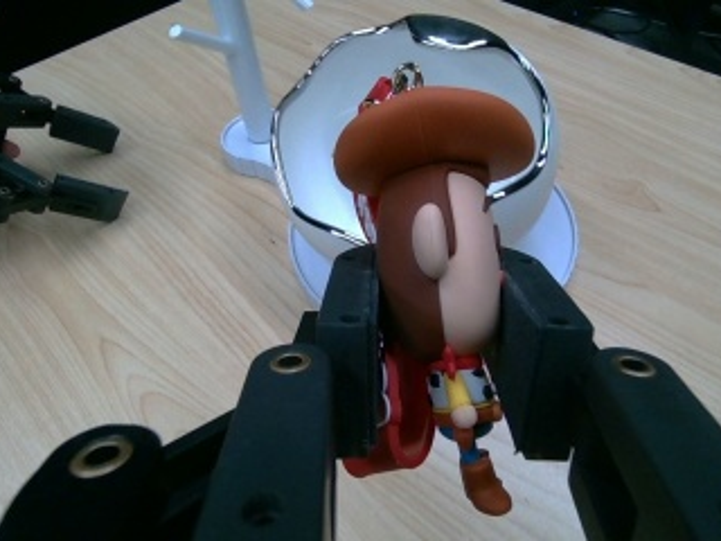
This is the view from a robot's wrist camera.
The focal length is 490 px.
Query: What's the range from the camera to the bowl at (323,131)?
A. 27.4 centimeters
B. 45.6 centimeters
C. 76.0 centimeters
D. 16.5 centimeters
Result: A
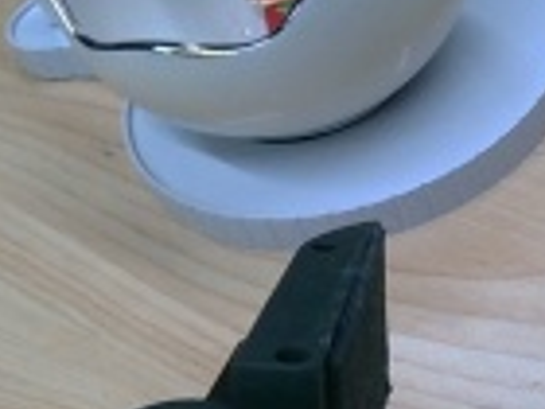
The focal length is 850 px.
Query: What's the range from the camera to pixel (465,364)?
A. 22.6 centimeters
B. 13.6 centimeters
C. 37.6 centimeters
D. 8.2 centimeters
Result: A
